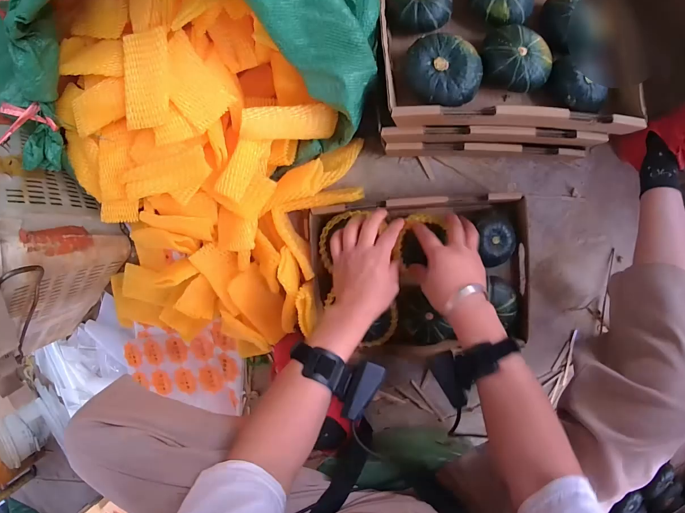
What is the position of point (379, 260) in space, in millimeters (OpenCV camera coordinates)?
(42, 4, 396)

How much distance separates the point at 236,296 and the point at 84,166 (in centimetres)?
32.9

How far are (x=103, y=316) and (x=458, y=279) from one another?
2.516 feet

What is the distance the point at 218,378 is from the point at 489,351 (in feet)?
1.702

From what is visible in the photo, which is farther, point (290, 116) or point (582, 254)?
point (582, 254)

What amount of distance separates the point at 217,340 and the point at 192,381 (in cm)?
12.2

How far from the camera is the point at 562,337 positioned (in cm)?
49.2

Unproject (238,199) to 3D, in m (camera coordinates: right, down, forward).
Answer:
(-0.133, -0.073, 0.427)

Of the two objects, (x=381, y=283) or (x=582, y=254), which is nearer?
(x=381, y=283)

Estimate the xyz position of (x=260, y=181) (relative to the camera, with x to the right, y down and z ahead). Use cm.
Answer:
(-11.0, -10.1, 45.3)

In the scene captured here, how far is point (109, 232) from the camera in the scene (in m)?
0.566

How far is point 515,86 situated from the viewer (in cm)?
31.7

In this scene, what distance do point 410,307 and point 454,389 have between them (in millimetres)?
157

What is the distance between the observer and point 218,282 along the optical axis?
0.527 meters

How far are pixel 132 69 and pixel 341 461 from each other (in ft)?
1.946

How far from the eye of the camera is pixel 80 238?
49.6 cm

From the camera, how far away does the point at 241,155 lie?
0.420 meters

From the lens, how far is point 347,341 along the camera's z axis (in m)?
0.372

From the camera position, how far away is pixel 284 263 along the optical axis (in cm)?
45.8

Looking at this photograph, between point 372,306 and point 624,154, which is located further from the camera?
point 624,154

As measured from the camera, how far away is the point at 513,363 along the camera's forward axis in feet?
0.995
